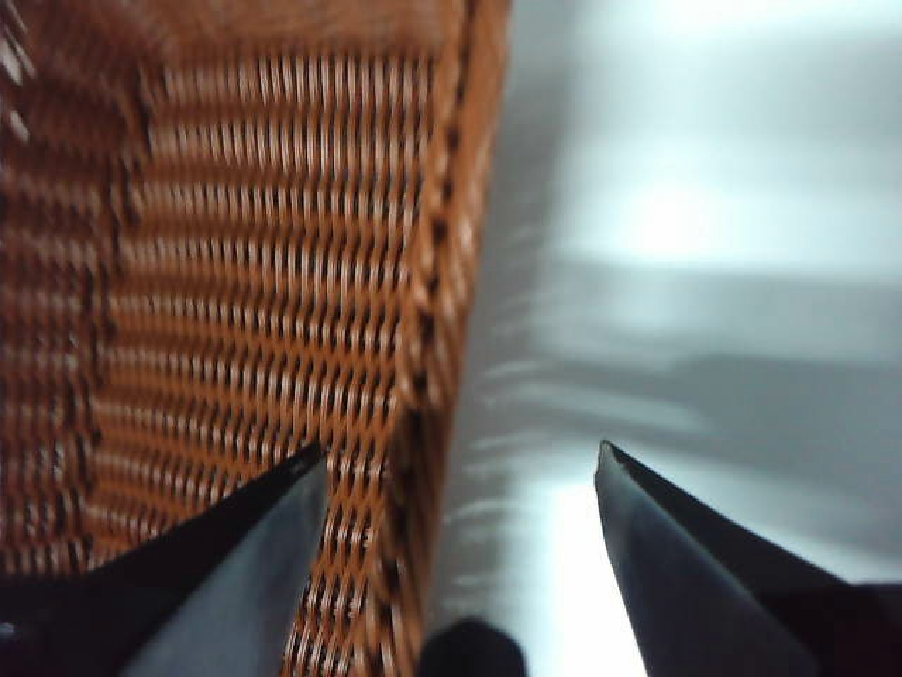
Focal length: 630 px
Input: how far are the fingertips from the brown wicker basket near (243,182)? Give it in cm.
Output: 15.8
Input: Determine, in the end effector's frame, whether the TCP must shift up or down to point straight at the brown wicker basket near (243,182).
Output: up
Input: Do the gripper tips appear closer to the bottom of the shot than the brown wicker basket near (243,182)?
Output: yes
